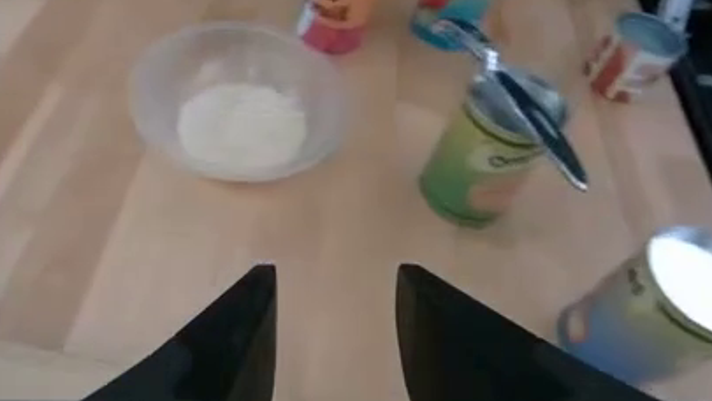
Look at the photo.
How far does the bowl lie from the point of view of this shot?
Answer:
around 45cm
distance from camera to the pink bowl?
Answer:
not in the image
